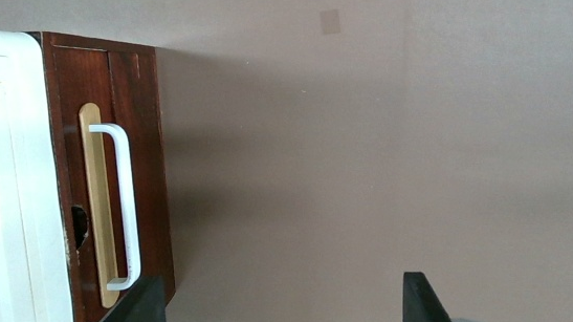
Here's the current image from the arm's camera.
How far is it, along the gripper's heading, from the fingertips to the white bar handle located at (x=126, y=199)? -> 23.0 centimetres.
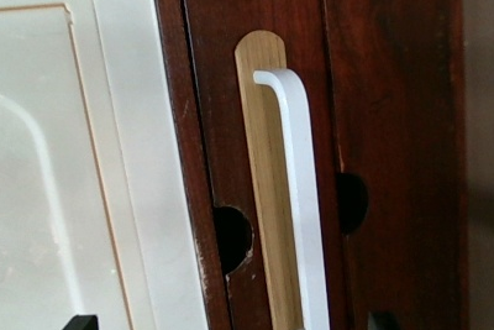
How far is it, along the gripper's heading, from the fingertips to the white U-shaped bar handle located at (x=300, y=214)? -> 8.8 centimetres.
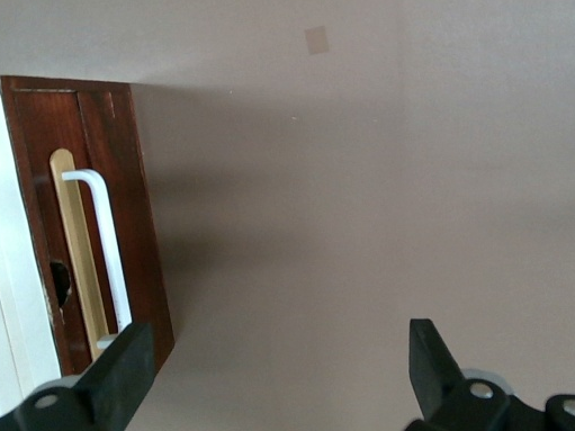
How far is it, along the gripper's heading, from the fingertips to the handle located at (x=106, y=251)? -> 22.4 centimetres.
